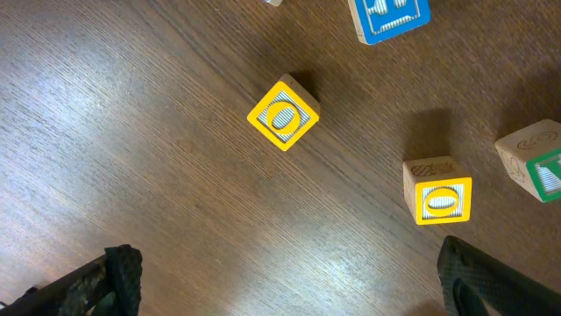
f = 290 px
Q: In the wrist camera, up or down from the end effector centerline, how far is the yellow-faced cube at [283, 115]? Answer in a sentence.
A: To line the gripper up with the yellow-faced cube at [283, 115] in its own frame, it must move 2.4 cm up.
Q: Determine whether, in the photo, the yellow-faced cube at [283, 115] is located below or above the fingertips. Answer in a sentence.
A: The yellow-faced cube at [283, 115] appears above the fingertips in the photo.
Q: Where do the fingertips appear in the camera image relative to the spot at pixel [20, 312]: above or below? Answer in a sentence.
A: In the camera image, the fingertips are above the spot at pixel [20, 312].
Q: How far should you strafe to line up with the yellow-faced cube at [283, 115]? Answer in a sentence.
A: The arm's lateral step to align the jaws with the yellow-faced cube at [283, 115] is 0.2 cm to the right.
